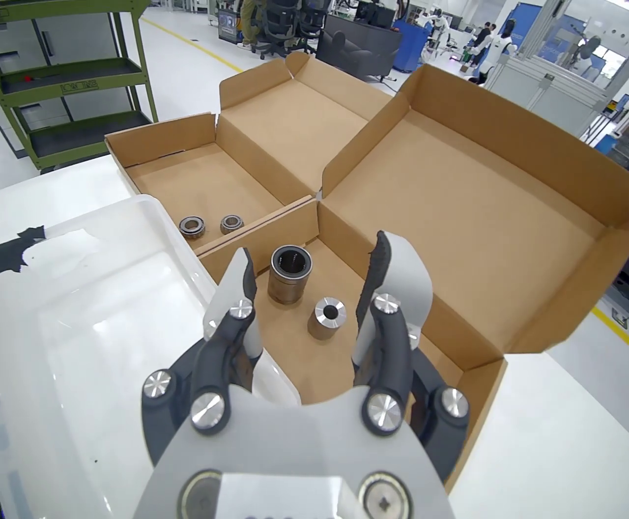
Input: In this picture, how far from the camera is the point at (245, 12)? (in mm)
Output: 2632 mm.
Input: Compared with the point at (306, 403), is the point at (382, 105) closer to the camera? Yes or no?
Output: No.
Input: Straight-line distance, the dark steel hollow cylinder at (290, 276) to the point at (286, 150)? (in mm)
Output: 261 mm.
